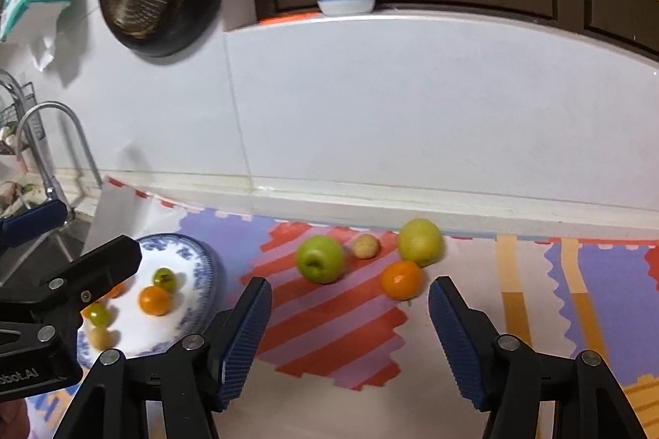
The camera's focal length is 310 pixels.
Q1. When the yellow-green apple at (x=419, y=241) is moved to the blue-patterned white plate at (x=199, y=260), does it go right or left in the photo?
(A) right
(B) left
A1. B

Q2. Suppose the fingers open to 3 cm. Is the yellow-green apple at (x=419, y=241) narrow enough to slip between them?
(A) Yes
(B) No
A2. B

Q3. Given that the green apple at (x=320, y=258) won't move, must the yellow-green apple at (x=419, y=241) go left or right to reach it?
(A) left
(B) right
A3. A

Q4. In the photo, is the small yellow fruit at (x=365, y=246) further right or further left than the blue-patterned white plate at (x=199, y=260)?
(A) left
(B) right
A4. B

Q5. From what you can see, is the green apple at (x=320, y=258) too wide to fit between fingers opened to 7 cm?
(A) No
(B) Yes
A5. A

